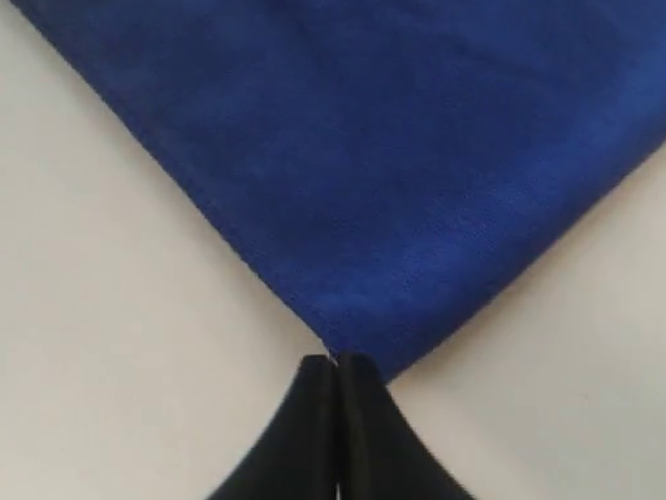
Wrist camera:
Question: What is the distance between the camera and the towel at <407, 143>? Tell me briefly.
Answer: Maybe 23.8 cm.

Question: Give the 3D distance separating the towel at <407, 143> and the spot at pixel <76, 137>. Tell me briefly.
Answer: Best guess: 12.1 cm.

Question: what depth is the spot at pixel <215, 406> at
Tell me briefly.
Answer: It's roughly 23.4 cm from the lens.

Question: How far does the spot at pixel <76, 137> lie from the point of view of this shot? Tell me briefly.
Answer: The camera is 23.2 cm from the spot at pixel <76, 137>.

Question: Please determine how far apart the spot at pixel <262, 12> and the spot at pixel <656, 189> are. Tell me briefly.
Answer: The distance is about 16.9 cm.

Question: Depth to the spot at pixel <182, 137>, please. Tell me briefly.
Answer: Approximately 22.9 cm.

